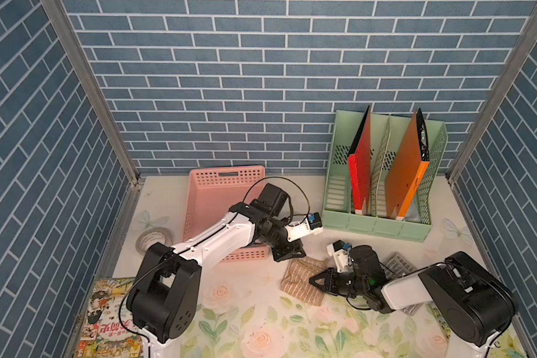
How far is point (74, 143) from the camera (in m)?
0.918
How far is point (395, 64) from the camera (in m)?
0.947
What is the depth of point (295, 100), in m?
1.029
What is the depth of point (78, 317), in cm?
93.5
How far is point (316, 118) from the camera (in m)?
1.072
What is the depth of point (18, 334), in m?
0.714
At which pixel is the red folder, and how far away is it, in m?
(359, 155), 0.888 m
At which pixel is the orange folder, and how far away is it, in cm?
(405, 173), 88.1 cm
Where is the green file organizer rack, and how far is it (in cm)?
(387, 132), 105.1 cm
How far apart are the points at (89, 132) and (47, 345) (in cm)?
58.8
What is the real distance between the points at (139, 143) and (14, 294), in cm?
60.9
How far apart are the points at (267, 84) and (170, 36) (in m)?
0.286
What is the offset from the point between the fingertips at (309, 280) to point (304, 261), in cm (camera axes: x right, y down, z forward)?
-1.3, -4.9, 3.4
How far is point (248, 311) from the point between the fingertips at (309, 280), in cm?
19.0
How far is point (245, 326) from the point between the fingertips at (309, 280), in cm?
21.6
